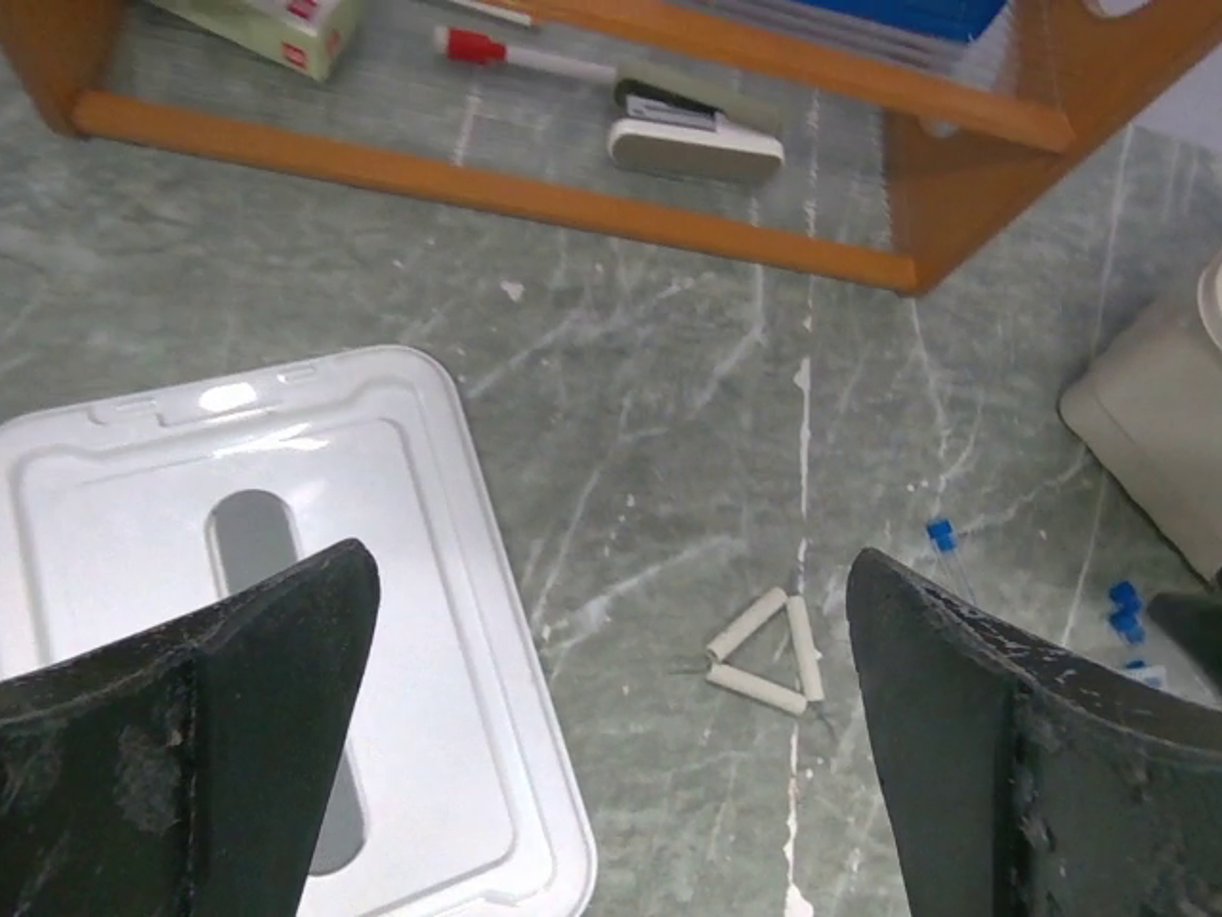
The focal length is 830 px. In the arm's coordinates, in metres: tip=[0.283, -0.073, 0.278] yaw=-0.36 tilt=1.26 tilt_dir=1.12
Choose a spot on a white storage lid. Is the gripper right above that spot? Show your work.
White storage lid: at (96, 478)
Going straight down, the gripper lands at: (475, 687)
Gap right in the picture ≈ -0.176 m
Gap up in the picture ≈ 0.084 m
Picture right, in the arm's axes = (cos(yaw), sin(yaw)) = (cos(-0.36), sin(-0.36)) = (0.936, -0.352)
Picture up, in the arm's axes = (-sin(yaw), cos(yaw)) = (0.352, 0.936)
Move = gap right * picture right + gap up * picture up = -0.176 * (0.936, -0.352) + 0.084 * (0.352, 0.936) = (-0.135, 0.141) m
Target = tip + move = (0.283, -0.073) + (-0.135, 0.141) = (0.148, 0.068) m
Distance to move = sqrt((-0.135)^2 + 0.141^2) = 0.195 m
Lined up (within 0.02 m)? 0.195 >= 0.02, so no
